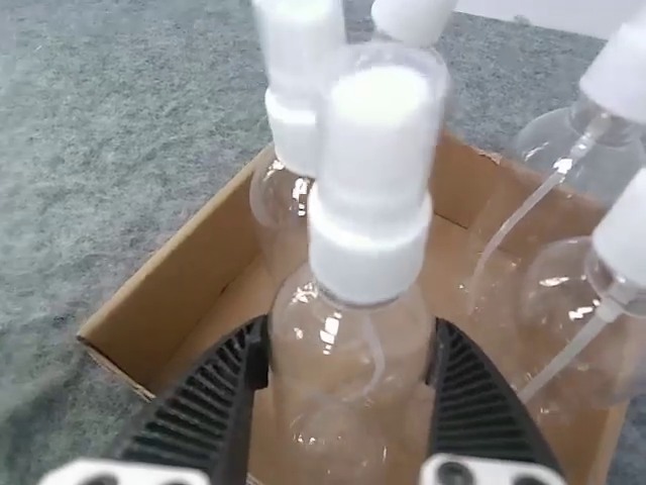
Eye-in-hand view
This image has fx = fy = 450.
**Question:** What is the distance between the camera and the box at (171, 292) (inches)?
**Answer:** 8.1 inches from the camera.

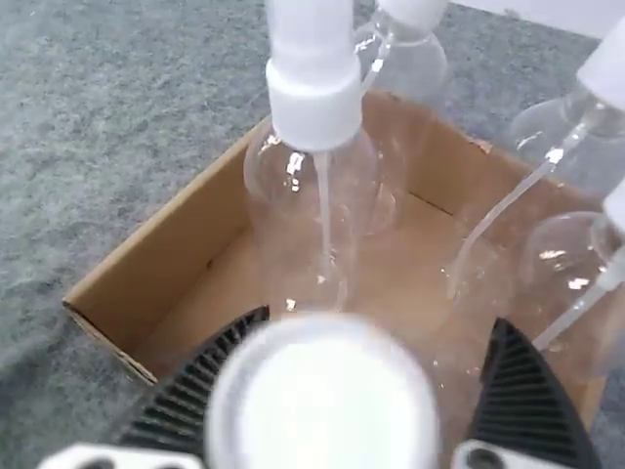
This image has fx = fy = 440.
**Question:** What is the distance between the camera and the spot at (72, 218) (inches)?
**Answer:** 10.2 inches from the camera.

